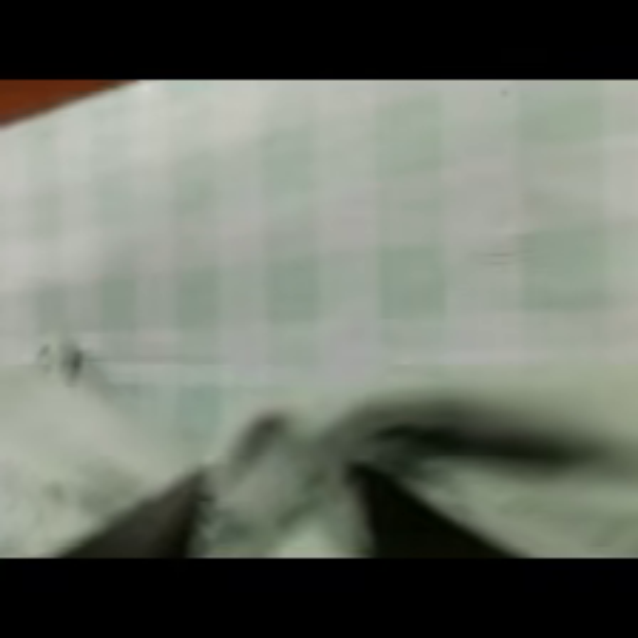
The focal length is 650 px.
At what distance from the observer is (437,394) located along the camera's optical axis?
0.36m

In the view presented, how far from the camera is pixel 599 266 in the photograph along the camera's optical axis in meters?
0.31

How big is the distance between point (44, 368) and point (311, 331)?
0.845ft

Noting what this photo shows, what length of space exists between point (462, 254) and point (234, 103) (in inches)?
7.64

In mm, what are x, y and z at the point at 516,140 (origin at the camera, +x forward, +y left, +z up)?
(335, -123, 109)

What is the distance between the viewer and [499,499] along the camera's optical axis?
339mm

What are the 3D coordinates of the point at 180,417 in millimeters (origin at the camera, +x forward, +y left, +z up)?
(461, 68, -44)

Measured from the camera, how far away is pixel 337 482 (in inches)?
15.44

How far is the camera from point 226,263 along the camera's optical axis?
438mm

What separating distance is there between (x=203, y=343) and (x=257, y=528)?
0.424ft

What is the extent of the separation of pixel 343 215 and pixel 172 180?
14.4cm

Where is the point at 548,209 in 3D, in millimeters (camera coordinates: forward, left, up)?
(327, -136, 73)

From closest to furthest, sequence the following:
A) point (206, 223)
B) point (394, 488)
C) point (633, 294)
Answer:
point (394, 488), point (633, 294), point (206, 223)

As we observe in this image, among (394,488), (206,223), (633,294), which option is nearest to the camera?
(394,488)

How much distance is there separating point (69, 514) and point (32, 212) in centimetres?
25.4

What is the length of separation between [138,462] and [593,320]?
0.32 meters

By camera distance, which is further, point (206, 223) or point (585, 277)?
point (206, 223)

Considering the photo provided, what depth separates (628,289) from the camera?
0.31 m

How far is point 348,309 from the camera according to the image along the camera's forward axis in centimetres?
38.8

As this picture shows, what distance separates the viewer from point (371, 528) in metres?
0.17

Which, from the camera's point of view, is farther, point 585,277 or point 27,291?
point 27,291

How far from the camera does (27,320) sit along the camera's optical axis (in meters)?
0.55

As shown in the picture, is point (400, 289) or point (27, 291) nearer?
point (400, 289)
